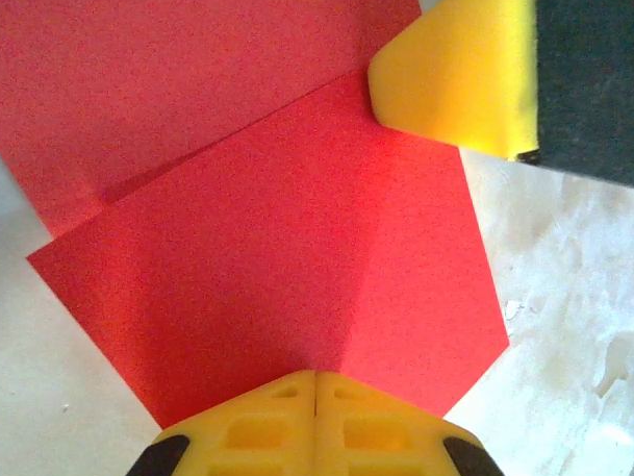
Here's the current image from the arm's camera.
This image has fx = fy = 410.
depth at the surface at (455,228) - 11.8 cm.
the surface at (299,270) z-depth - 9.0 cm.
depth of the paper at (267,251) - 8.5 cm.
